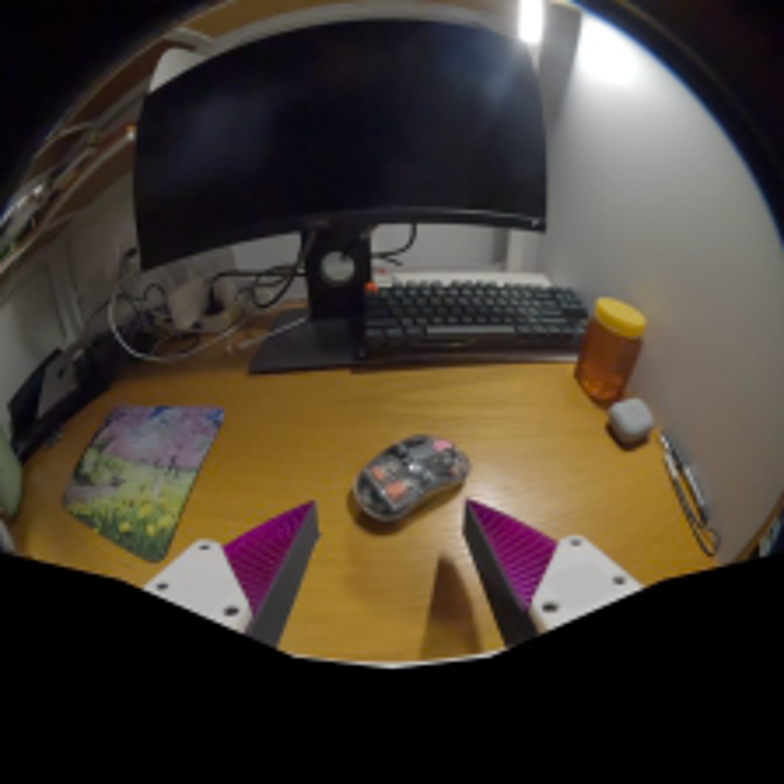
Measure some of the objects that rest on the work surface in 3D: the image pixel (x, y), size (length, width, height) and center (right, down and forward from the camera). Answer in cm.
- transparent computer mouse: [400, 477]; [9.1, 5.1, 3.1]; [1.4, 7.3, 24.4] cm

